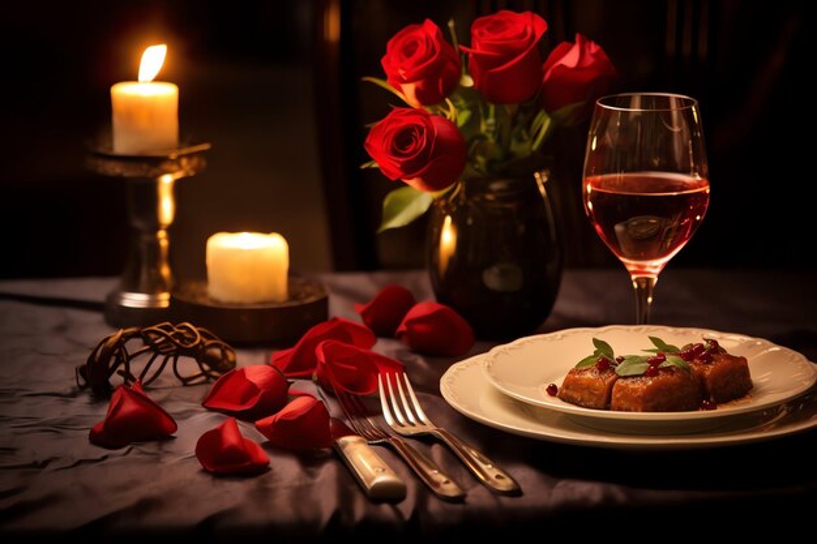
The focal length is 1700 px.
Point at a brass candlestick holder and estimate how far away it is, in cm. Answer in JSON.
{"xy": [146, 227], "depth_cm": 142.7}
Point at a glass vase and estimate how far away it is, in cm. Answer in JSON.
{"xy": [496, 255], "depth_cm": 135.0}
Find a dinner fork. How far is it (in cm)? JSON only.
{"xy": [427, 427], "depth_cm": 112.6}
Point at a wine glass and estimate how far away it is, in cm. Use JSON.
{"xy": [645, 181], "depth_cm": 121.2}
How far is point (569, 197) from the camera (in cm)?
188.3
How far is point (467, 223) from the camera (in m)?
1.353
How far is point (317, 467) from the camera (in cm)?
107.3
